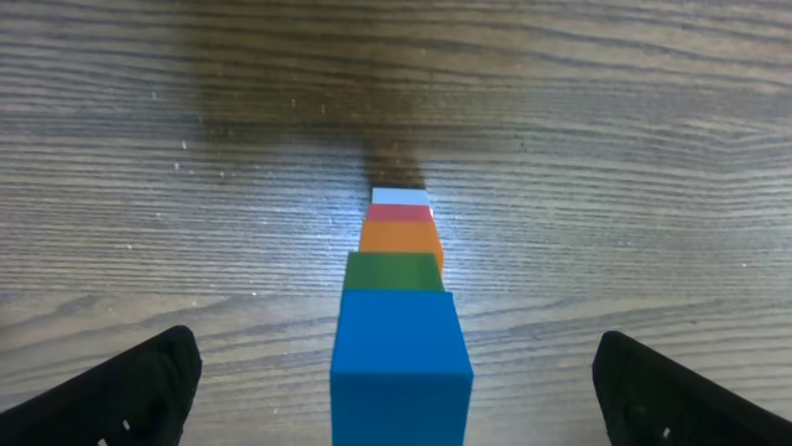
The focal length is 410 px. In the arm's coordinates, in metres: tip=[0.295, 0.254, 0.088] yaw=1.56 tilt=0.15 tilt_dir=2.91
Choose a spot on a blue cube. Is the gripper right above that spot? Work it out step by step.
Blue cube: pixel (400, 371)
Where the gripper would land: (395, 351)
Error right in the picture ≈ 0.001 m
Error up in the picture ≈ 0.009 m (as if seen from straight overhead; perspective puts the point's pixel below the landing spot)
Picture right, in the arm's axes = (cos(yaw), sin(yaw)) = (cos(1.56), sin(1.56)) = (0.011, 1.000)
Picture up, in the arm's axes = (-sin(yaw), cos(yaw)) = (-1.000, 0.011)
Move = error right * picture right + error up * picture up = 0.001 * (0.011, 1.000) + 0.009 * (-1.000, 0.011) = (-0.009, 0.001) m
Goal = tip + move = (0.295, 0.254) + (-0.009, 0.001) = (0.286, 0.255) m
Length of the move = sqrt((-0.009)^2 + 0.001^2) = 0.009 m
Lined up (within 0.02 m)? 0.009 < 0.02, so yes
